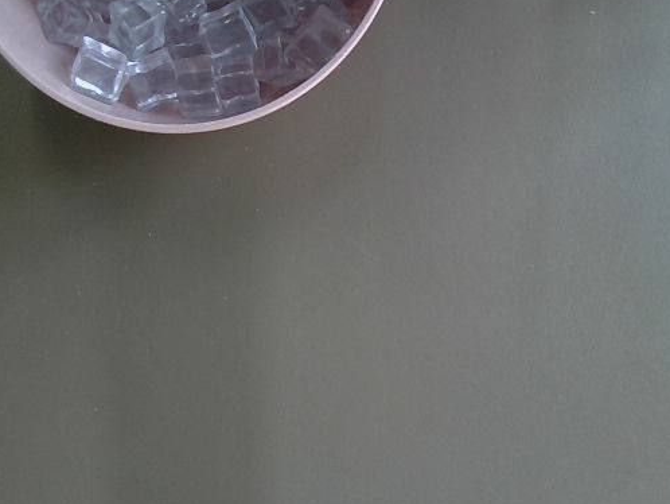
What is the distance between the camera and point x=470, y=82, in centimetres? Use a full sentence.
The camera sees point x=470, y=82 at a depth of 35.6 centimetres.

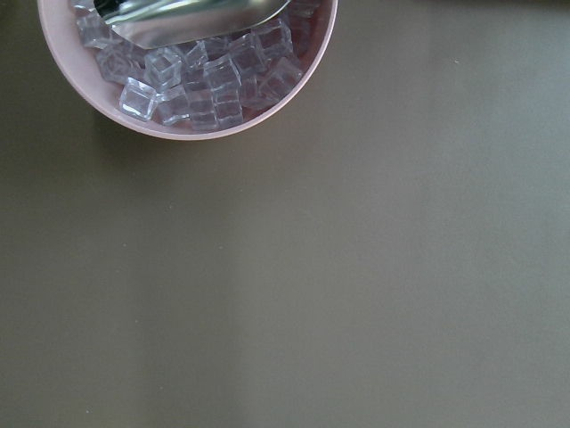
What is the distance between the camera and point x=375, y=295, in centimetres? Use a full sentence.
The camera sees point x=375, y=295 at a depth of 37.0 centimetres.

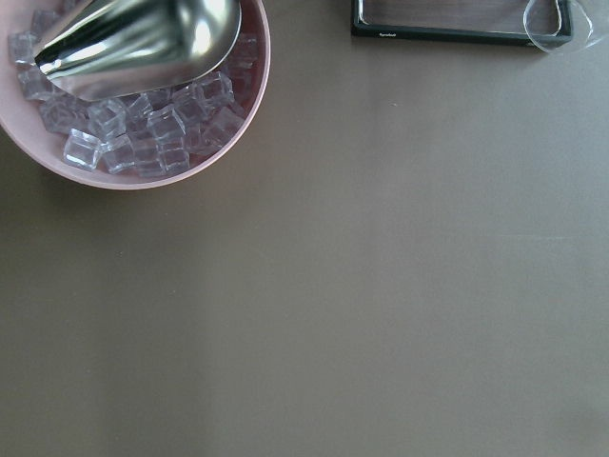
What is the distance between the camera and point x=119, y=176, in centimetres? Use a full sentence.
The camera sees point x=119, y=176 at a depth of 33.7 centimetres.

